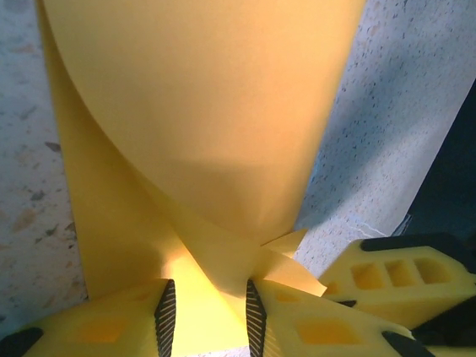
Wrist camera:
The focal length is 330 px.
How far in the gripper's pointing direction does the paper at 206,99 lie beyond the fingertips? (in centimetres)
0.7 centimetres

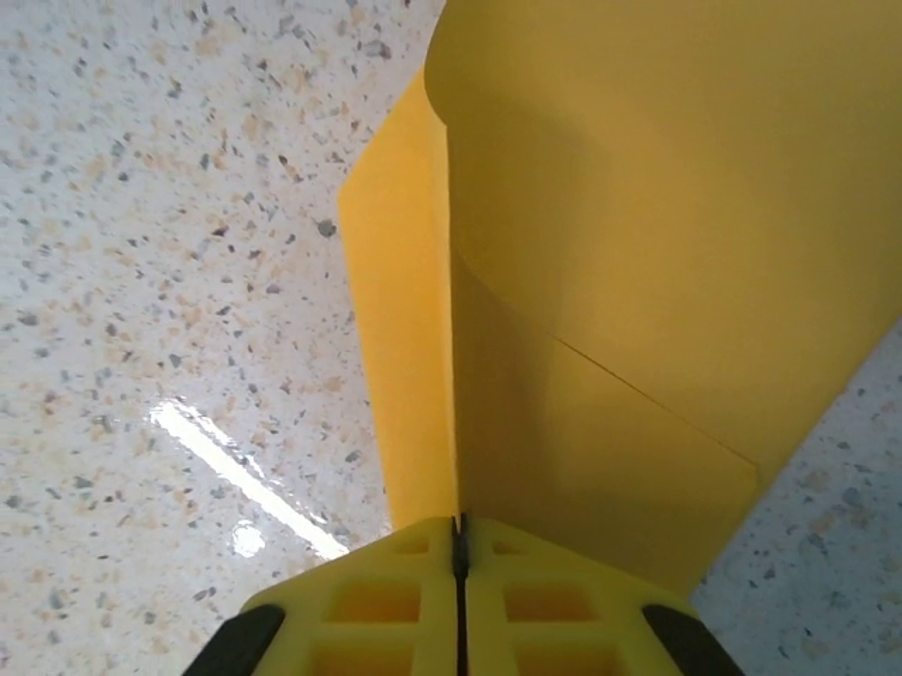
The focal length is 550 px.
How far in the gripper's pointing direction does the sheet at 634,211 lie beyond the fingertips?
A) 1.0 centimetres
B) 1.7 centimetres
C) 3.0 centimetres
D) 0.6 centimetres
C

